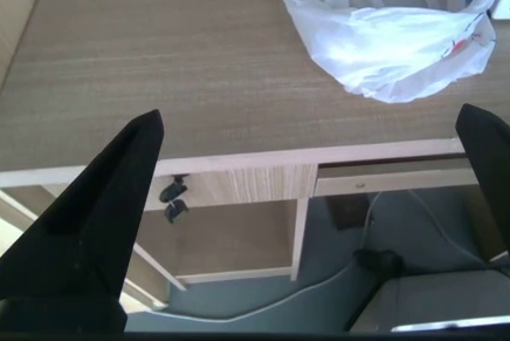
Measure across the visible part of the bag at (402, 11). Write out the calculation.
Real span ≈ 18.1 cm
Opposite edges: (287, 11), (487, 11)
Span in the image = 487 − 287 = 200 px
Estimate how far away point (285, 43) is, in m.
0.425
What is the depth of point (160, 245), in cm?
77.3
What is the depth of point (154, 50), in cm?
41.9
